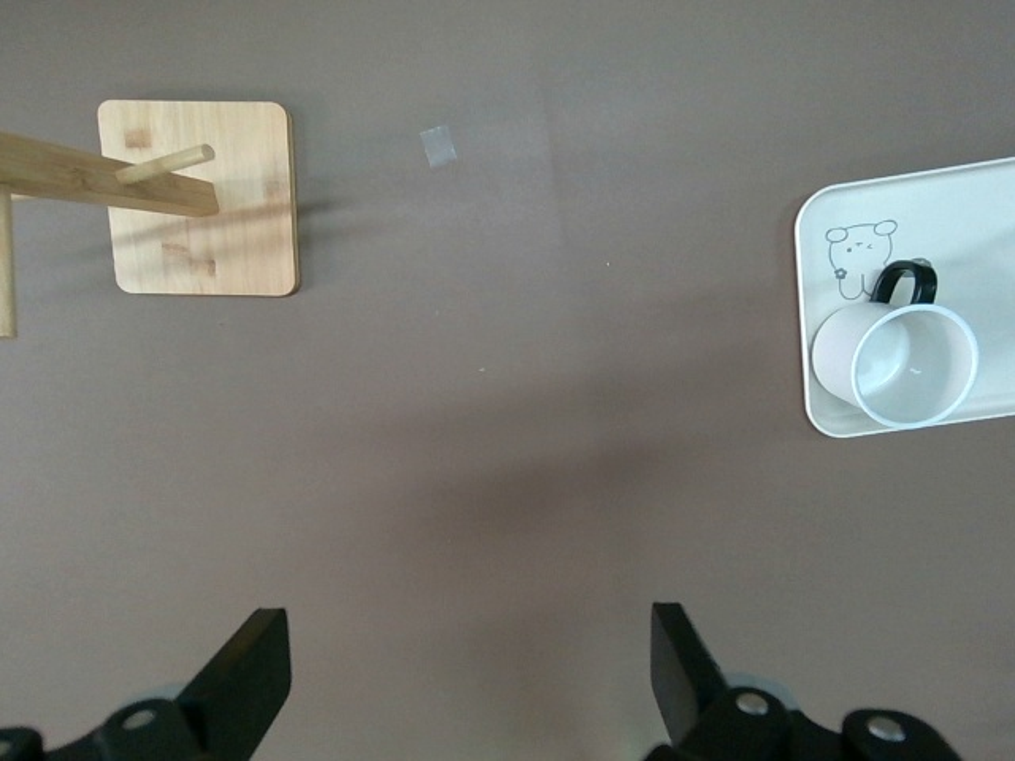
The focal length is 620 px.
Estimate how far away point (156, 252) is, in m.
0.53
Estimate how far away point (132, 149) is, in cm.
51.3
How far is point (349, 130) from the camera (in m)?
0.51
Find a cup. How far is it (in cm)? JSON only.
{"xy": [904, 363], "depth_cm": 54.0}
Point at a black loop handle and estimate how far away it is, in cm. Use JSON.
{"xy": [925, 289], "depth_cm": 45.3}
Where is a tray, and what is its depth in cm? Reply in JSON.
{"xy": [949, 217], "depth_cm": 51.3}
